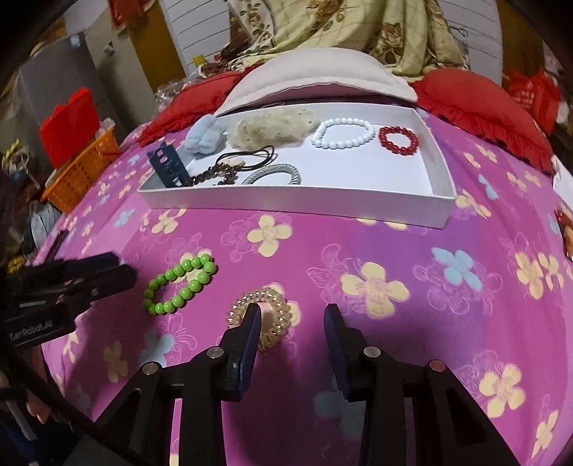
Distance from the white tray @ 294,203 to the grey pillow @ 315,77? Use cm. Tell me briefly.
About 32.7 cm, straight-line.
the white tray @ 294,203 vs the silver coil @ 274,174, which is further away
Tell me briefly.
I think the silver coil.
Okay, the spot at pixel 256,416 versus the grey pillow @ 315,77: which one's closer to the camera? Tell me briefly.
The spot at pixel 256,416 is closer to the camera.
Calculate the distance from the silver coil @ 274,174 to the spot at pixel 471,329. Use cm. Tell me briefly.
Approximately 22.3 cm.
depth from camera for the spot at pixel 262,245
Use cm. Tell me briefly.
17.1 cm.
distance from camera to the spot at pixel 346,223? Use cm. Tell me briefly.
Its depth is about 16.6 cm.
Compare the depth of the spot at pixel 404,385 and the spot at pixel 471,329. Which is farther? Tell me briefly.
The spot at pixel 471,329 is further away.
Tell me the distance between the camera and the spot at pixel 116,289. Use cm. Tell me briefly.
11.7 cm or so.
